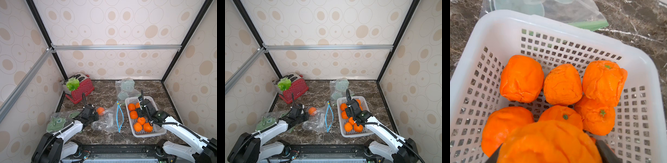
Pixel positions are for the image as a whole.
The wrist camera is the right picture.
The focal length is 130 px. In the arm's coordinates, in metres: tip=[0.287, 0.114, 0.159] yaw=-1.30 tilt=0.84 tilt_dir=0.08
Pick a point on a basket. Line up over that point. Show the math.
Basket: at (497, 21)
Going straight down, the gripper lands at: (537, 135)
Gap right in the image ≈ -0.068 m
Gap up in the image ≈ 0.136 m
Image right, in the arm's axes = (cos(yaw), sin(yaw)) = (cos(-1.30), sin(-1.30)) = (0.267, -0.964)
Image up, in the arm's axes = (-sin(yaw), cos(yaw)) = (0.964, 0.267)
Move = gap right × image right + gap up × image up = -0.068 × (0.267, -0.964) + 0.136 × (0.964, 0.267) = (0.113, 0.102) m
Goal = tip + move = (0.287, 0.114) + (0.113, 0.102) = (0.400, 0.216) m
Distance to move = √(0.113² + 0.102²) = 0.152 m
Lined up before the move (within 0.02 m)? 0.152 ≥ 0.02, so no
